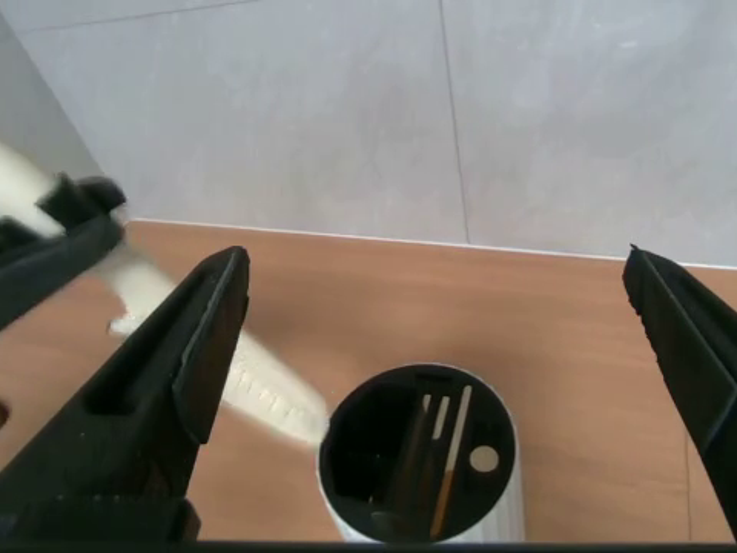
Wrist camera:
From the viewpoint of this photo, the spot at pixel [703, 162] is 0.58 metres away.
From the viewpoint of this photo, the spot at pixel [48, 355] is 0.92 metres away.
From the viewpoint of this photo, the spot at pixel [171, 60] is 0.82 metres away.
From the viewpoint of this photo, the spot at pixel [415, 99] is 0.68 metres away.
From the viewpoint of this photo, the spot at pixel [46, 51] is 0.90 metres away.
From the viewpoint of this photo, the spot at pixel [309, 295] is 0.88 metres away.
